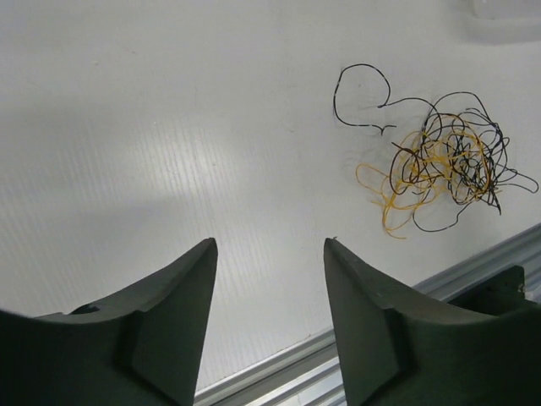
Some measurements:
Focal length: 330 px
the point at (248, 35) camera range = 29.5 cm
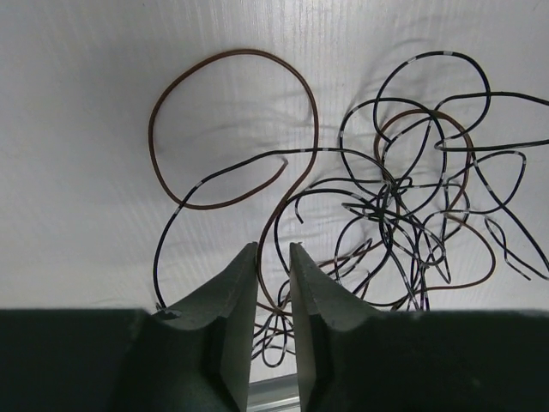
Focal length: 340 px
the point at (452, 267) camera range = 23.1 cm
